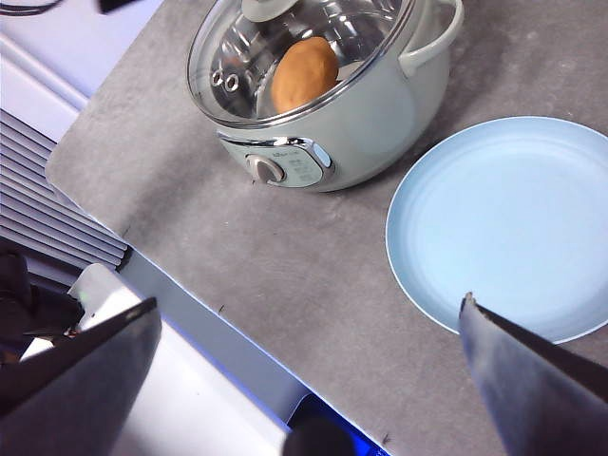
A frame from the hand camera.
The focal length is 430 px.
To extend this photo's scene beyond the gripper, continuing away from the lid @ x=237, y=51, should I add canvas on the right or left edge? Answer: right
To shove the plate @ x=499, y=214 toward the middle of the image, which side of it do you press on, right or left? Answer: right
